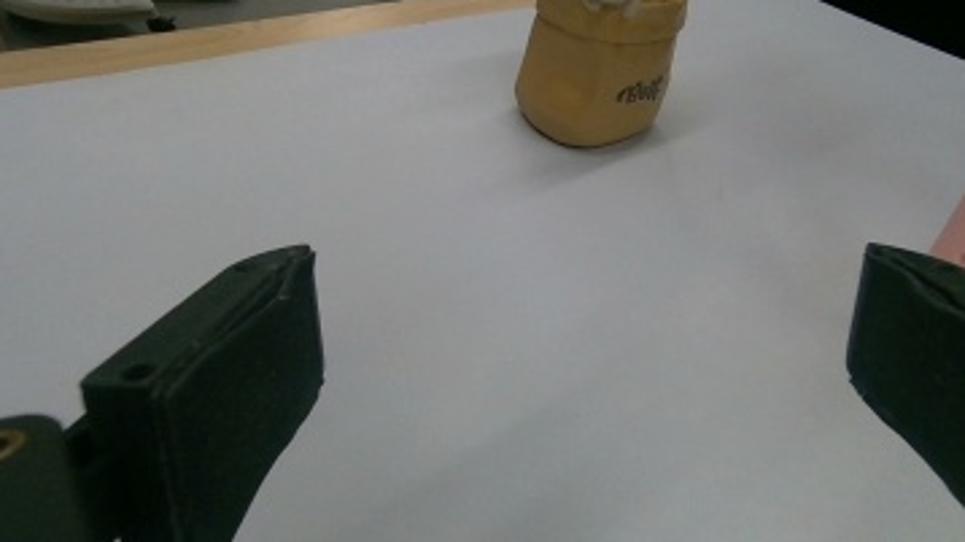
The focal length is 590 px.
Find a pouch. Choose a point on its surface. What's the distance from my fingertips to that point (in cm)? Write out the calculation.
Where the fingertips would meet: at (573, 273), depth ~ 11.4 cm
Pouch: at (605, 60), depth ~ 28.4 cm
Ahead = object depth - fingertip depth = 28.4 - 11.4 = 17.0 cm
Right of the fingertips ~ 3.0 cm
Down from the fingertips ~ -9.2 cm
Total distance = sqrt(ahead**2 + right**2 + down**2) = sqrt(17.0**2 + 3.0**2 + (-9.2)**2) = 19.6 cm
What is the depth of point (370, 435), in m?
0.179
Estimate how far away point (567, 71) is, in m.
0.294
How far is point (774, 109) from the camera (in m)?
0.381
